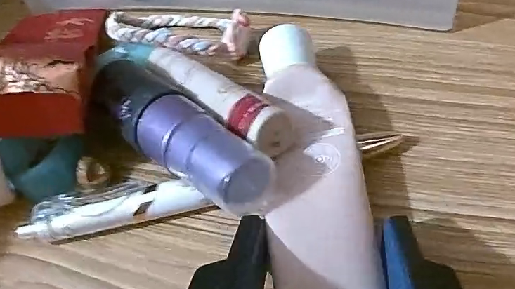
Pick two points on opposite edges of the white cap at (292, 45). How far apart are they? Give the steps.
Physical span ~ 2.0 cm
Edges: (259, 56), (312, 40)
Apparent span = sqrt((312 - 259)**2 + (56 - 40)**2) = 55 px
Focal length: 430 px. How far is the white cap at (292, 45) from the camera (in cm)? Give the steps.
Depth = focal length * physical span / apparent span = 430 * 2.0 / 55 = 15.6 cm
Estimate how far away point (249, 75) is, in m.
0.178
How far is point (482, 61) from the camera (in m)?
0.172
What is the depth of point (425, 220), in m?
0.132
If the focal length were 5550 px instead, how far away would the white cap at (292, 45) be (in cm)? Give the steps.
Depth = focal length * physical span / apparent span = 5550 * 2.0 / 55 = 201.8 cm
